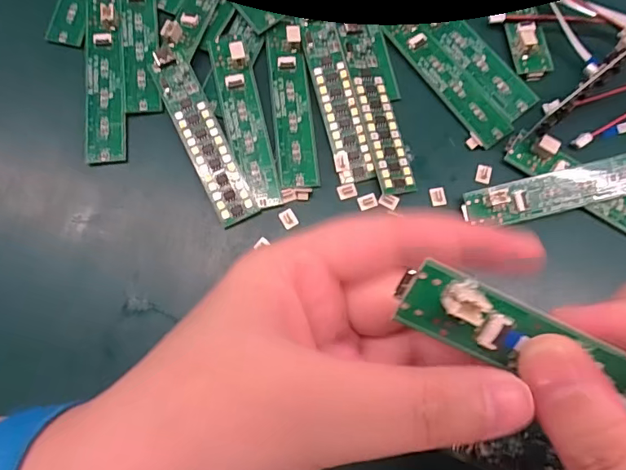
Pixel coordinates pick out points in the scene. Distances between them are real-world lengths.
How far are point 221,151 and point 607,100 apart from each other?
0.176 metres

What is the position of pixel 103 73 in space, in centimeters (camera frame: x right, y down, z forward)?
(-9.6, -7.4, 22.0)

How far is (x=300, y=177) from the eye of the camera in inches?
8.28

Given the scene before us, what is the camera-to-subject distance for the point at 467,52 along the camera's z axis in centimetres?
22.7

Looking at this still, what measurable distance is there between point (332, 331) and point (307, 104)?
11.9cm

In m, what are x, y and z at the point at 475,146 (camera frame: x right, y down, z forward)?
(0.073, -0.040, 0.216)

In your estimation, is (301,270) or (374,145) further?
(374,145)

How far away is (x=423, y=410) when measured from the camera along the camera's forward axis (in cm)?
10.2

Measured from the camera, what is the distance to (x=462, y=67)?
225mm

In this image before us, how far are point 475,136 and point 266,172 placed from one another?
0.095 metres

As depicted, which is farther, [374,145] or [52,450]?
[374,145]

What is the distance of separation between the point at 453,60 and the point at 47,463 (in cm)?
21.9

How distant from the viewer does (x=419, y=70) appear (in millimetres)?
224

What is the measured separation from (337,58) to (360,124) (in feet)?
0.110

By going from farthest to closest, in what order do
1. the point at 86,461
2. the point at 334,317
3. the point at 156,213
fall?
the point at 156,213
the point at 334,317
the point at 86,461

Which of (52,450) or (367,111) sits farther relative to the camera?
(367,111)

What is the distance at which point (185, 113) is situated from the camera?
211 mm

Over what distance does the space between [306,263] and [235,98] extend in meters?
0.115

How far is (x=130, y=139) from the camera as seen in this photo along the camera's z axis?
21.5cm

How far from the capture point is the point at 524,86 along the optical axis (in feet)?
0.732

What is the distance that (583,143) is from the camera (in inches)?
8.48

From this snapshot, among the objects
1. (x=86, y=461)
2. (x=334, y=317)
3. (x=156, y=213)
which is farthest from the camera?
(x=156, y=213)

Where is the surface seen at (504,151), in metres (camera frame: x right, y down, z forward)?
(0.087, -0.038, 0.216)
